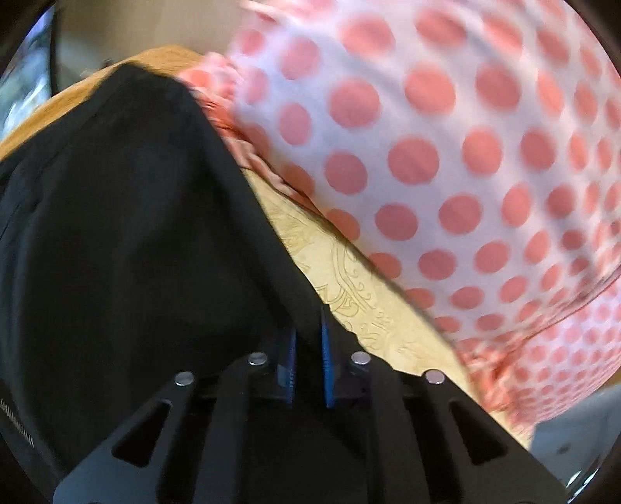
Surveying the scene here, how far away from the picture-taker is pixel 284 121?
0.149 metres

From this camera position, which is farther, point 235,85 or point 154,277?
point 235,85

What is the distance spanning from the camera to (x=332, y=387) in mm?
67

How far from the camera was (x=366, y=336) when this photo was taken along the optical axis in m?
0.159

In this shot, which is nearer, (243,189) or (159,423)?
(159,423)

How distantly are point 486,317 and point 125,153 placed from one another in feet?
1.079

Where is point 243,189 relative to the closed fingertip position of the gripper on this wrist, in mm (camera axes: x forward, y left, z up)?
(3, 39, 72)

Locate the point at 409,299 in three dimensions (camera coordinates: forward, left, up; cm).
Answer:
(19.2, -8.6, -4.1)

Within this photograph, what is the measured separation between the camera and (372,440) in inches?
1.73

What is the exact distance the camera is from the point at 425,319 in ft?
0.637

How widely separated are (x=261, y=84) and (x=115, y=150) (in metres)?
0.115

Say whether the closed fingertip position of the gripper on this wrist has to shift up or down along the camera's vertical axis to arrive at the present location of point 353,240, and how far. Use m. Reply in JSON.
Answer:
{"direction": "up", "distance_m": 0.043}

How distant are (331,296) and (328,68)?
148 mm

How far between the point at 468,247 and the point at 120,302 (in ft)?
0.741

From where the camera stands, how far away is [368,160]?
0.466ft

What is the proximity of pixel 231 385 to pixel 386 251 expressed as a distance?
14.5 centimetres

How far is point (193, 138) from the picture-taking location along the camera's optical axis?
5.26 inches

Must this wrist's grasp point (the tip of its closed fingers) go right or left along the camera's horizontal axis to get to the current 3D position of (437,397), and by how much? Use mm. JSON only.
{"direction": "right", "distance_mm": 39}

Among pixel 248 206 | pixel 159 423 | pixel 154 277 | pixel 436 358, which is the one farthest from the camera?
pixel 436 358

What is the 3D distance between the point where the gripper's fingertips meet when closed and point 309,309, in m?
0.013

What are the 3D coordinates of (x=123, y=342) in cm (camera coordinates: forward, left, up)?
(8.9, 9.6, -4.7)

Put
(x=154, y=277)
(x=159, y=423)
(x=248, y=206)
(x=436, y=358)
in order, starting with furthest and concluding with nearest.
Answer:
(x=436, y=358)
(x=248, y=206)
(x=154, y=277)
(x=159, y=423)

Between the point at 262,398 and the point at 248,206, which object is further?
the point at 248,206

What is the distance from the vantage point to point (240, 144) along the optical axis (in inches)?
6.59

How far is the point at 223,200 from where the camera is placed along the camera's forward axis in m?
0.136

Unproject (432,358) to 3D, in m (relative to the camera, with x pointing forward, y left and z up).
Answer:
(0.182, -0.112, -0.097)

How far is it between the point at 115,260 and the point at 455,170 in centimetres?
20.7
